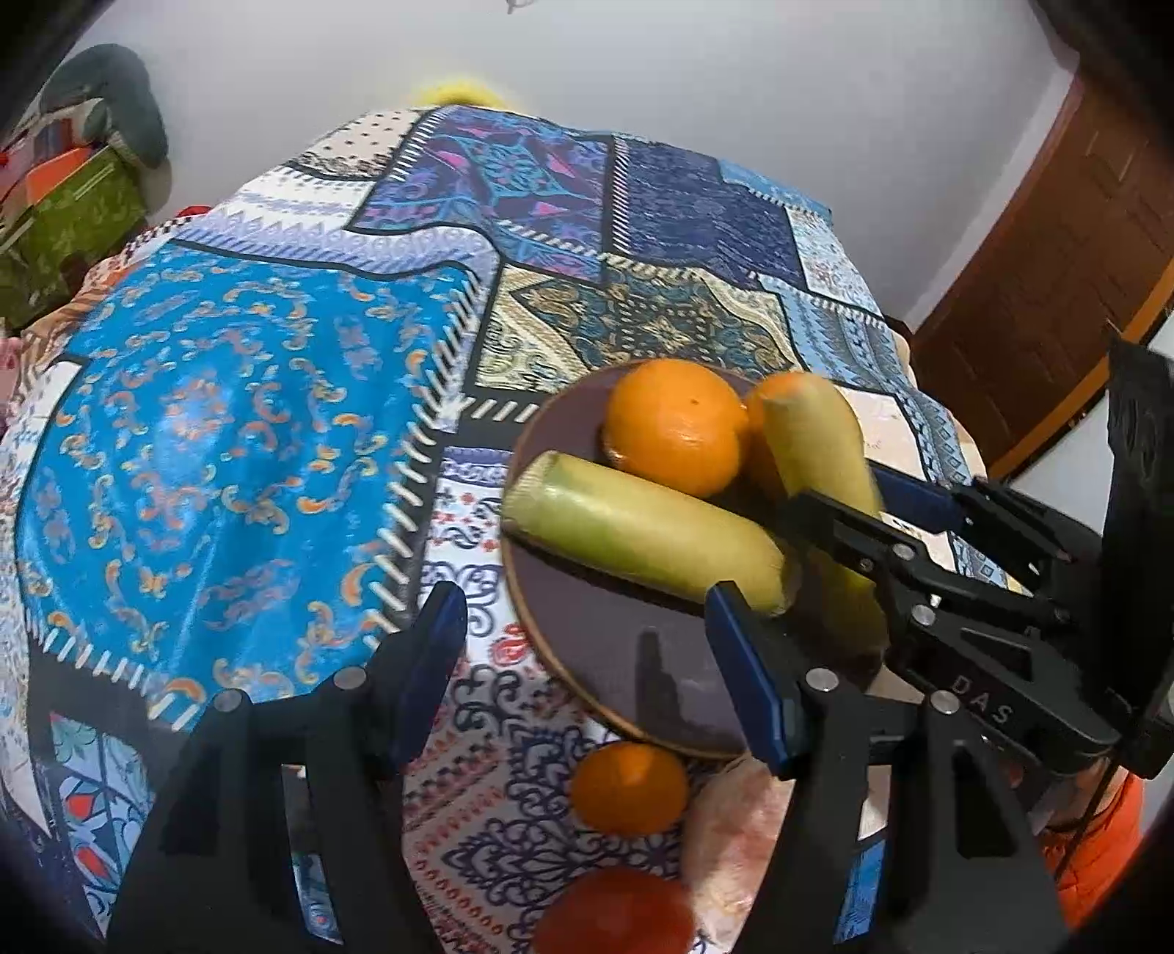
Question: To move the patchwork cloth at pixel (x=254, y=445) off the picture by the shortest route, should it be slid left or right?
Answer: left

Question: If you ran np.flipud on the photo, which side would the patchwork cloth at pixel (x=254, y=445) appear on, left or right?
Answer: left

